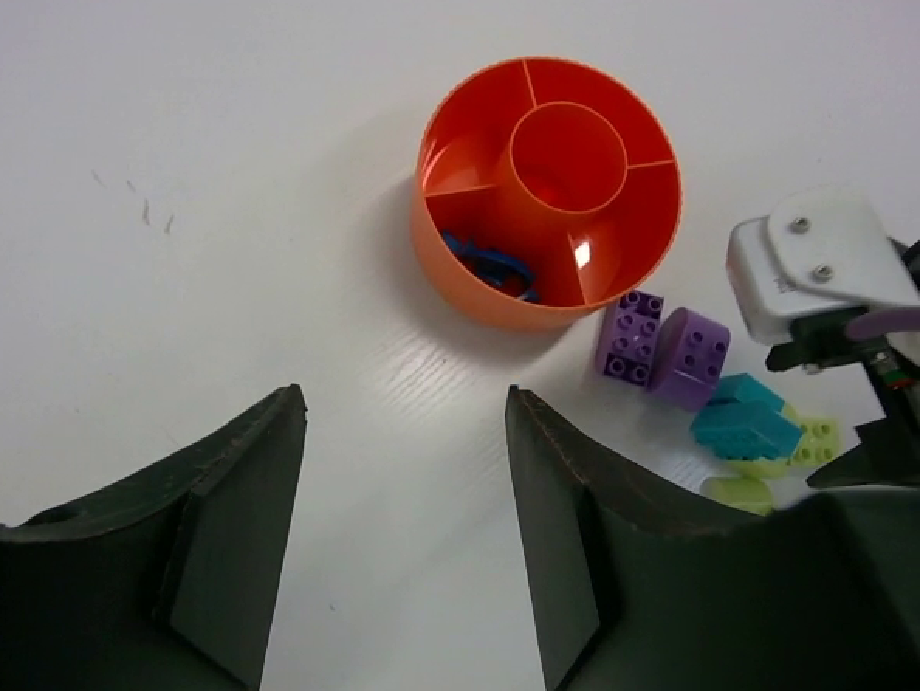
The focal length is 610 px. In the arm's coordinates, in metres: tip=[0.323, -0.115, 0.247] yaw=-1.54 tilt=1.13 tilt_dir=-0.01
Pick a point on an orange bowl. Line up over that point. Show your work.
Orange bowl: pixel (550, 169)
Going straight down, the gripper lands at: (382, 451)
Gap right in the picture ≈ 0.099 m
Gap up in the picture ≈ 0.168 m
Picture right, in the arm's axes = (cos(yaw), sin(yaw)) = (cos(-1.54), sin(-1.54)) = (0.031, -1.000)
Picture up, in the arm's axes = (-sin(yaw), cos(yaw)) = (1.000, 0.031)
Move = gap right · picture right + gap up · picture up = 0.099 · (0.031, -1.000) + 0.168 · (1.000, 0.031) = (0.171, -0.094) m
Target = tip + move = (0.323, -0.115) + (0.171, -0.094) = (0.494, -0.209) m
Length of the move = √(0.171² + (-0.094)²) = 0.195 m
Already lined up (within 0.02 m)? 0.195 ≥ 0.02, so no
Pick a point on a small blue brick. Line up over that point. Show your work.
Small blue brick: pixel (736, 429)
Going straight down, the gripper lands at: (382, 451)
Gap right in the picture ≈ 0.209 m
Gap up in the picture ≈ 0.010 m
Picture right, in the arm's axes = (cos(yaw), sin(yaw)) = (cos(-1.54), sin(-1.54)) = (0.031, -1.000)
Picture up, in the arm's axes = (-sin(yaw), cos(yaw)) = (1.000, 0.031)
Move = gap right · picture right + gap up · picture up = 0.209 · (0.031, -1.000) + 0.010 · (1.000, 0.031) = (0.016, -0.209) m
Target = tip + move = (0.323, -0.115) + (0.016, -0.209) = (0.339, -0.324) m
Length of the move = √(0.016² + (-0.209)²) = 0.210 m
Already lined up (within 0.02 m)? 0.210 ≥ 0.02, so no
